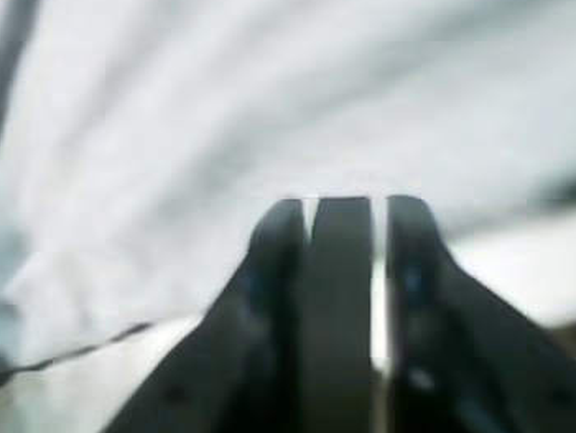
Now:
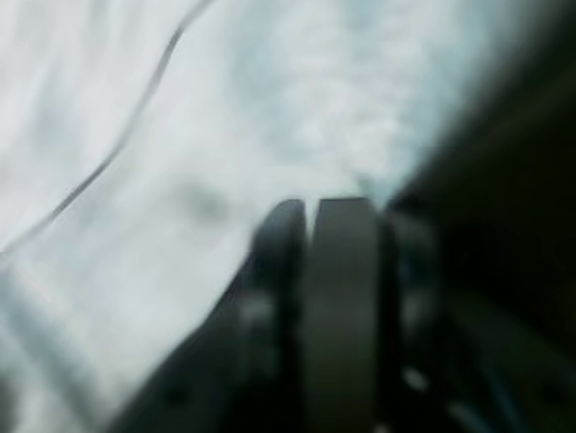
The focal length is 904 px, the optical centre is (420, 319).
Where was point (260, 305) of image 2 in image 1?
on the gripper
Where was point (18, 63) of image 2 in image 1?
out of view
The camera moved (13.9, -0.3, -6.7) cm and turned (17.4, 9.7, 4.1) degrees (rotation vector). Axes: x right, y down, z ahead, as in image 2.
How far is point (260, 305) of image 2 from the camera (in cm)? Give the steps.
Same point in image 1: it moves with the camera, so can't triangulate
Depth by eye ≈ 9.5 cm
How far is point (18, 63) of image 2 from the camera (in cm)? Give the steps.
Same point in image 1: out of view, so can't triangulate
Depth by eye ≈ 23.3 cm
